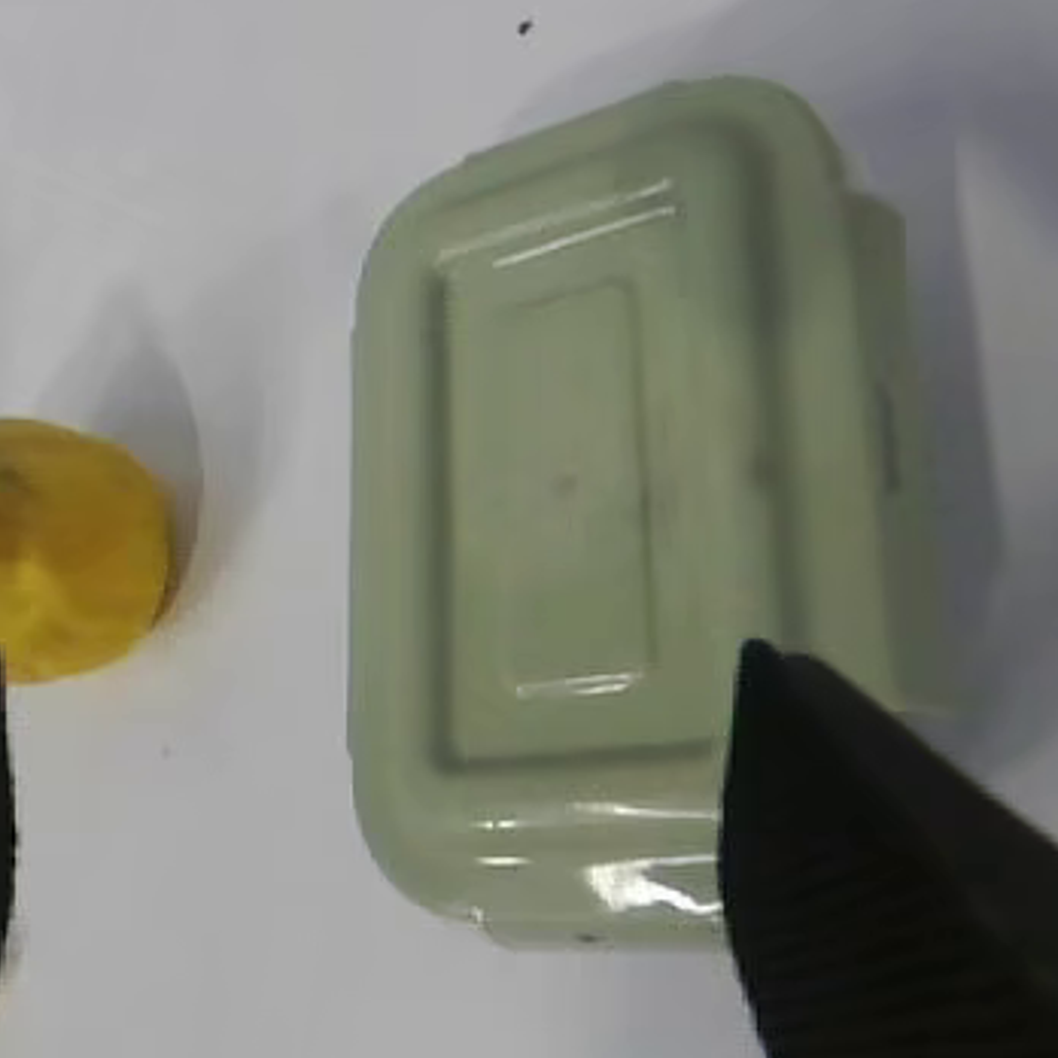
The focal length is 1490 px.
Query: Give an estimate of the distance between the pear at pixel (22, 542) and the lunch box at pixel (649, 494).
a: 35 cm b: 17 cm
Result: b: 17 cm
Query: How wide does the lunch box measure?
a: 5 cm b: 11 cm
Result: b: 11 cm
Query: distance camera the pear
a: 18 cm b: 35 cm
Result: b: 35 cm
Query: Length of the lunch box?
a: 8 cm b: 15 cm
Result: b: 15 cm
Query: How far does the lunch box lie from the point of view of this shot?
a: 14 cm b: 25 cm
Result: b: 25 cm
